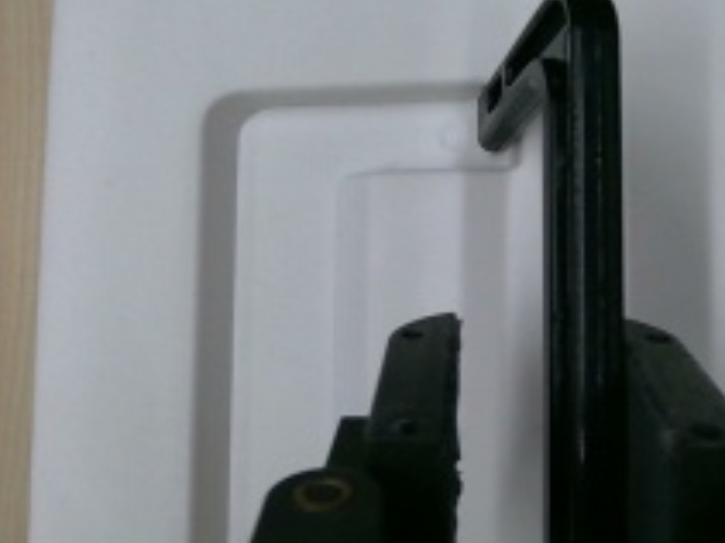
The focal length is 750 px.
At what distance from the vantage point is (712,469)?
64 mm

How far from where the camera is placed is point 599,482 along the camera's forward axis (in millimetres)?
77

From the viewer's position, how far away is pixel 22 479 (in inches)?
12.13

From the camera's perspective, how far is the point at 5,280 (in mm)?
320
